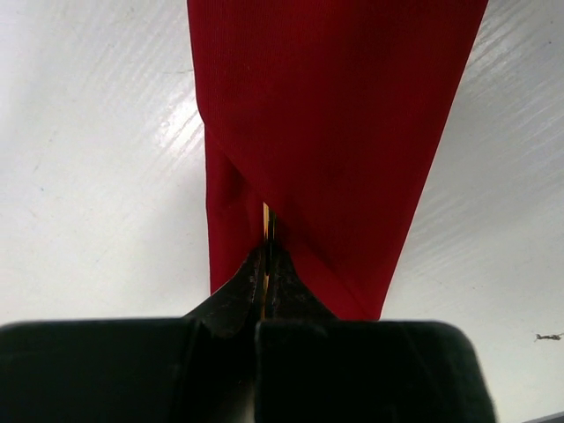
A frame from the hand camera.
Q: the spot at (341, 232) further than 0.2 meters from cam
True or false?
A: false
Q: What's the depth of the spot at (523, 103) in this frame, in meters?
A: About 0.120 meters from the camera.
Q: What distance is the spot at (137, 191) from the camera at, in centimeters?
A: Around 15.8 centimeters.
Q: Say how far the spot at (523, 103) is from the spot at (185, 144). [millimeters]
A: Straight line: 128 millimeters.
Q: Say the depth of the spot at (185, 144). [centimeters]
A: 14.3 centimeters or so.
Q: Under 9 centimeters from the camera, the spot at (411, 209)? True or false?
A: false
